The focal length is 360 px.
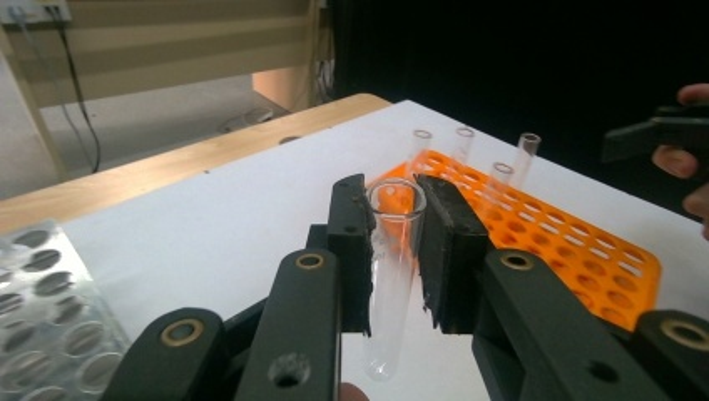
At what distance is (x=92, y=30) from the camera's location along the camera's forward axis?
4.007 ft

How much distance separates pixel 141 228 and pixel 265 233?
0.383 ft

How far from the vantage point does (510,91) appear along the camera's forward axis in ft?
3.675

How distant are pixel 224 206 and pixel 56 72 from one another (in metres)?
1.272

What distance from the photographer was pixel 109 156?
161.8cm

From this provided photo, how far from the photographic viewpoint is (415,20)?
130.5cm

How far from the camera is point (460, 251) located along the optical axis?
0.258 feet

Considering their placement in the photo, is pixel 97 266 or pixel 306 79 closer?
pixel 97 266

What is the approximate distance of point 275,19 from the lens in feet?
5.408

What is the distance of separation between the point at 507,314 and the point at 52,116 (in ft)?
5.488

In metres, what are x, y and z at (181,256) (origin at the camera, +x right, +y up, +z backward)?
(-0.154, -0.050, -0.322)

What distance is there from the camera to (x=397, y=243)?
0.091 metres

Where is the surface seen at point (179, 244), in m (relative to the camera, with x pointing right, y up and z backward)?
(-0.160, -0.041, -0.333)

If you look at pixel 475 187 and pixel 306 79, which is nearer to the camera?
pixel 475 187

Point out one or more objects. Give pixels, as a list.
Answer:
- clear test tube (390, 276)

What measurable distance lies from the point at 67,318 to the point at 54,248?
0.198 feet

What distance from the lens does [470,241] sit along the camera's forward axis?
0.255ft

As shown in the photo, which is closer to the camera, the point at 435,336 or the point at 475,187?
the point at 435,336
